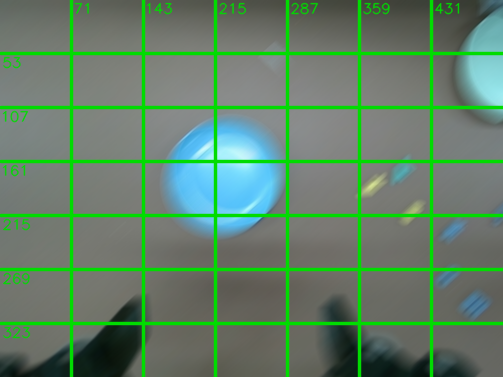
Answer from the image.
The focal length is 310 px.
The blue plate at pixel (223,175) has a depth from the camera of 556 mm.
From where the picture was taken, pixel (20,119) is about 552 mm away.
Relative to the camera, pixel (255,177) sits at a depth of 556 mm.
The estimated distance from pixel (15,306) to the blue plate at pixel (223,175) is 464 mm.
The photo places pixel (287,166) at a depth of 563 mm.
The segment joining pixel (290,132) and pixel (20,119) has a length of 495 mm.
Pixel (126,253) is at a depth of 566 mm.
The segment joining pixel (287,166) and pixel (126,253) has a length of 341 mm.
